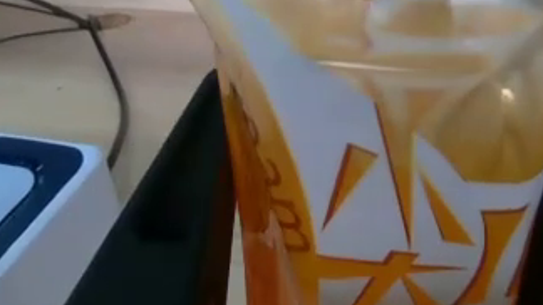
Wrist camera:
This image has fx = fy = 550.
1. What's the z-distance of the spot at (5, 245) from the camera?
16.4 centimeters
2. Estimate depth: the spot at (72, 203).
17.9 centimeters
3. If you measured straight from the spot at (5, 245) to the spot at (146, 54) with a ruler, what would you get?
29.4 centimeters
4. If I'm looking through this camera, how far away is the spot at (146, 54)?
43.8 centimeters
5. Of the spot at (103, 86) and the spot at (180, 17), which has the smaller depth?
The spot at (103, 86)
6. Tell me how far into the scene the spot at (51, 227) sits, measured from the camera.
17.2 centimeters
